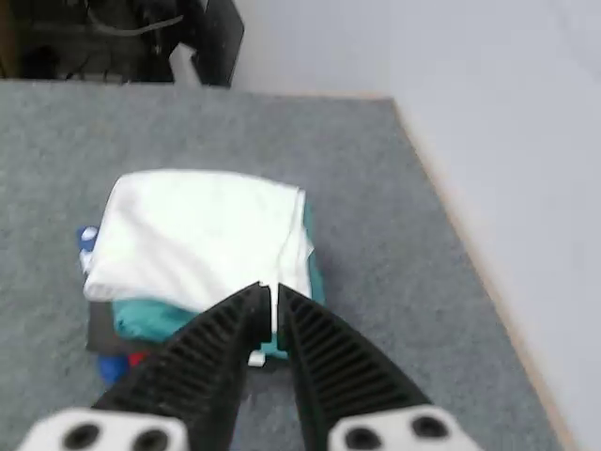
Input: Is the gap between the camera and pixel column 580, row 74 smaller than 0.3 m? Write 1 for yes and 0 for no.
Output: 0
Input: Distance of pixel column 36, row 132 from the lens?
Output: 0.408 m
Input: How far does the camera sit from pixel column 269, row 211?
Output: 0.359 m
